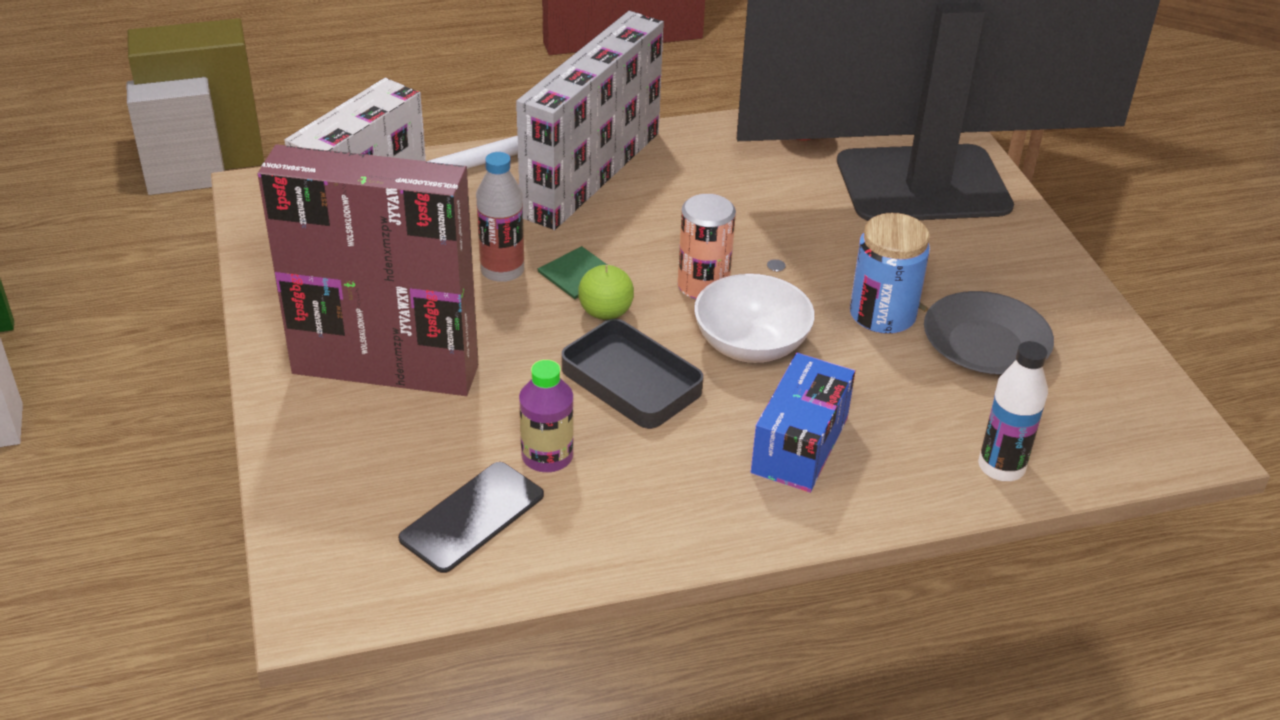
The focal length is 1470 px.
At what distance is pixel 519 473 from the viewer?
159.9 centimetres

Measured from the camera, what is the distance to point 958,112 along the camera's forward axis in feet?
6.378

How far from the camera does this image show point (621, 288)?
69.87 inches

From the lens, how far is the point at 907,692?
249.4cm

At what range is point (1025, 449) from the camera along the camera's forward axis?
1593 millimetres

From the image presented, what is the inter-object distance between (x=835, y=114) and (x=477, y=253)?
508mm

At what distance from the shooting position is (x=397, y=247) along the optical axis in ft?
5.157

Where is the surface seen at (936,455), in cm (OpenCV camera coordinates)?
(33.2, 10.7, 164.9)

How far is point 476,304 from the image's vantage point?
1.828m

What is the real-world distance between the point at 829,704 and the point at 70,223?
209.9cm

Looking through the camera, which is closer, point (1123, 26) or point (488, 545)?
point (488, 545)

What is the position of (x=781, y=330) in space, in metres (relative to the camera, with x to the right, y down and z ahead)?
(0.172, -0.036, 1.796)

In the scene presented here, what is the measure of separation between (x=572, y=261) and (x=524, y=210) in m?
0.118

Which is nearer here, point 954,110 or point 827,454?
point 827,454

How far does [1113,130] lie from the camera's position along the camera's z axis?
385.7 centimetres

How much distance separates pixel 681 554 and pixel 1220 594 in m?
1.545

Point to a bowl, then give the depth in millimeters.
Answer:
(754, 317), 1813 millimeters

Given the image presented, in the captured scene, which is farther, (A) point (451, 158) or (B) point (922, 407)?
(A) point (451, 158)

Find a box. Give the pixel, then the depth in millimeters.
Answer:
[802, 422], 1576 millimeters
